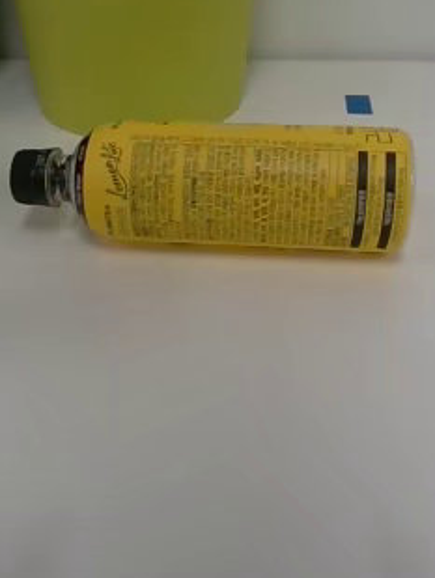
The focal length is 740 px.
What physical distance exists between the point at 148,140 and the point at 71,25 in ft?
0.492

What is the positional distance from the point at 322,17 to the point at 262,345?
15.65 inches

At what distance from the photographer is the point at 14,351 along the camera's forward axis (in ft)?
1.078

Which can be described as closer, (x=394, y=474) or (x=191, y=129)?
(x=394, y=474)

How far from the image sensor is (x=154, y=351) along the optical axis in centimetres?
32.9

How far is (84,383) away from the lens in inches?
12.31

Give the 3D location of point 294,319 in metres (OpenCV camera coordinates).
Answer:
(0.036, 0.014, 0.347)

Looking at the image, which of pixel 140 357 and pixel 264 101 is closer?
pixel 140 357

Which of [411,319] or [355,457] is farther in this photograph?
[411,319]

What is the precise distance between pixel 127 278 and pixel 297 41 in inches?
14.14

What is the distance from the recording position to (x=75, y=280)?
37.2 cm

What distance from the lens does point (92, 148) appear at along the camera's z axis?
364mm

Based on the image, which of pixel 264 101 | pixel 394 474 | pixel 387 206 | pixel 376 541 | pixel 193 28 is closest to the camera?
pixel 376 541

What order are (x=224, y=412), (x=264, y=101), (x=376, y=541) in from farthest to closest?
(x=264, y=101)
(x=224, y=412)
(x=376, y=541)

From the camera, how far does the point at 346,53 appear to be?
2.103ft

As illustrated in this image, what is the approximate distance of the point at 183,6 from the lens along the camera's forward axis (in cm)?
45.3

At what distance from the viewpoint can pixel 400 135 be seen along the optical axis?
359 mm

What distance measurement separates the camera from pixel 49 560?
0.811 ft

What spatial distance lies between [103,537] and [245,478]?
54 millimetres

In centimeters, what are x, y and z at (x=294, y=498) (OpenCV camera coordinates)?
(2.7, 7.3, 26.7)

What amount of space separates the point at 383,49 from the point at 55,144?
316 mm

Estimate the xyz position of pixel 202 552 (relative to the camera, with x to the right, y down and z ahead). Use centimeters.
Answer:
(-0.5, 8.6, 25.0)

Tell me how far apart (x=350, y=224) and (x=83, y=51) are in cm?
22.7
